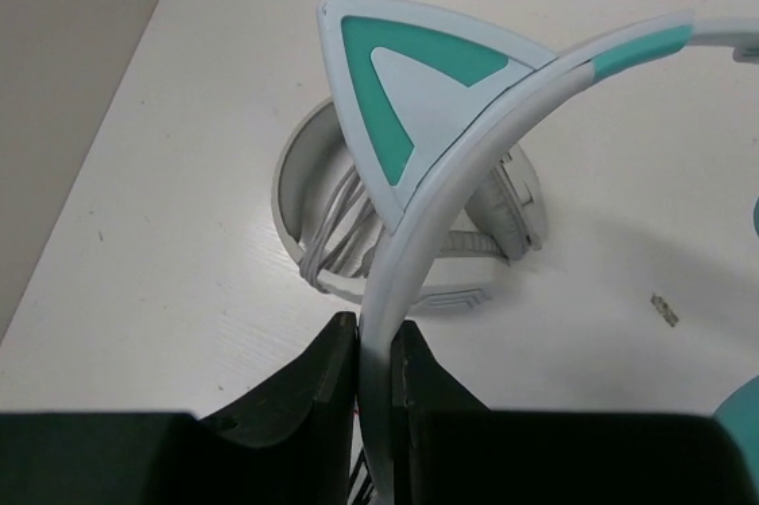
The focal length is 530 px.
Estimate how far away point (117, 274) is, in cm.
49.1
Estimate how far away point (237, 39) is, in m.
0.496
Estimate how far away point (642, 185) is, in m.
0.458
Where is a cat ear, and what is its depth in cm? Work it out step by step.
Location: (415, 70)
Edge pixels: (321, 1), (461, 132)
Apparent size = √((461 − 321)² + (132 − 1)²) = 192 px
Real size ≈ 4.3 cm
Depth = focal length × real size / apparent size = 530 × 4.3 / 192 = 11.9 cm
